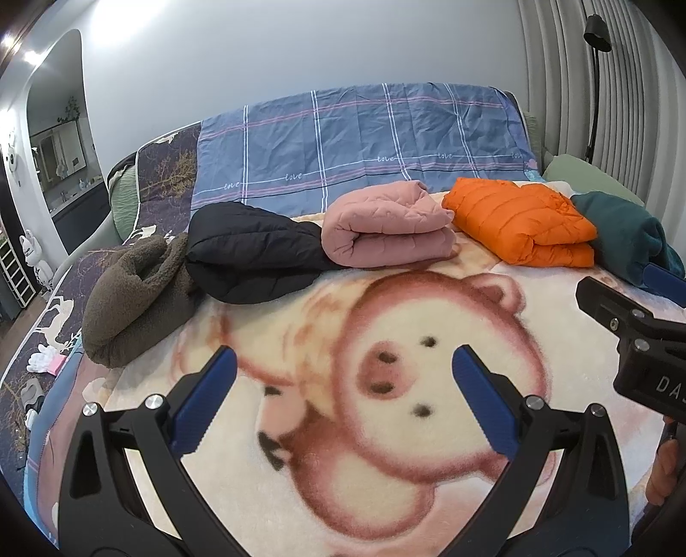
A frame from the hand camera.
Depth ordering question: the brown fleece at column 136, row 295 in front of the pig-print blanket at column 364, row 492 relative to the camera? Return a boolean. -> false
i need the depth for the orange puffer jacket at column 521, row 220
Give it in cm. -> Maybe 33 centimetres.
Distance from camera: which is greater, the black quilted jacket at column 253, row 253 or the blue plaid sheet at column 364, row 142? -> The more distant is the blue plaid sheet.
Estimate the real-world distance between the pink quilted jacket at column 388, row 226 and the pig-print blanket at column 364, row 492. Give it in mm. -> Around 336 millimetres.
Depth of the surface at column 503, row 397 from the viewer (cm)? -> 7 centimetres.
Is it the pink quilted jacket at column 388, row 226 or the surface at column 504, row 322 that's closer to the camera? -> The surface at column 504, row 322 is closer.
